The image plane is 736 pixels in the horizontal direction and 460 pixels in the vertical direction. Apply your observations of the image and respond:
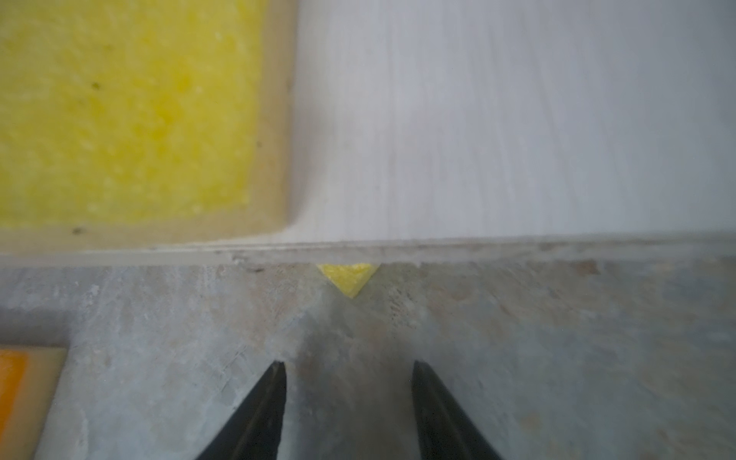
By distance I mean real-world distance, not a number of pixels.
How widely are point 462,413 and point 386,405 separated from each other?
4.0 cm

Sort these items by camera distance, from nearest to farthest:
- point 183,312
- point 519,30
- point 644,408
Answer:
point 519,30
point 644,408
point 183,312

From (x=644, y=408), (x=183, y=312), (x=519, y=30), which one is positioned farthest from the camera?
(x=183, y=312)

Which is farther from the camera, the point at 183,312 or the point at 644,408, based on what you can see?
the point at 183,312

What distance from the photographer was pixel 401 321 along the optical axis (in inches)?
4.19

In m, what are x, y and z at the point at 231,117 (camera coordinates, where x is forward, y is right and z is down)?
(0.041, -0.019, -0.017)

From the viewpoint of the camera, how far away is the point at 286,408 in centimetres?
10.4

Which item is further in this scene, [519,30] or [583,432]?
[583,432]

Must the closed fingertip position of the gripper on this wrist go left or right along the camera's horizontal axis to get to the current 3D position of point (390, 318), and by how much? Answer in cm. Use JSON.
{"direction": "right", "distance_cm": 1.8}

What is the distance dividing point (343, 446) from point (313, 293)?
55 millimetres

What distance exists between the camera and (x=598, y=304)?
0.322ft

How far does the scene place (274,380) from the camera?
8.2cm

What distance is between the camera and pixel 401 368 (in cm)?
10.2

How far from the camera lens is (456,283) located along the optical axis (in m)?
0.11

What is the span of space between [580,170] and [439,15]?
0.159 ft

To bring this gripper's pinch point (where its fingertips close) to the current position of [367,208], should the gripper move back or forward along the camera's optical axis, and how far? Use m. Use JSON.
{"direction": "back", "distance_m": 0.042}

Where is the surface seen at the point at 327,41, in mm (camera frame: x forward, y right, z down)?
(68, -5, -47)

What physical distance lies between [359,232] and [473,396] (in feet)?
0.28

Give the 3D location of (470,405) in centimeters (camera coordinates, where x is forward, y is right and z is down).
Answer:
(9.5, 4.5, 6.0)

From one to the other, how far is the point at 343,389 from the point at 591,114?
0.11 m

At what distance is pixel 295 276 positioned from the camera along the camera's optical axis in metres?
0.12

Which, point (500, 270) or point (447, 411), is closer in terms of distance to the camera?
point (447, 411)

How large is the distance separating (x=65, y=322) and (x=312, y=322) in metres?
0.13

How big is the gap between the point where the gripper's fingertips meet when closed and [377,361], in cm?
1.6

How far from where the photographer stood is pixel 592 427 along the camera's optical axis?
0.09 meters

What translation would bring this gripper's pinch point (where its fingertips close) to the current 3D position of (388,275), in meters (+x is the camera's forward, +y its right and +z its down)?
(0.018, 0.018, -0.032)

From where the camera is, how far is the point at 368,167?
0.182 feet
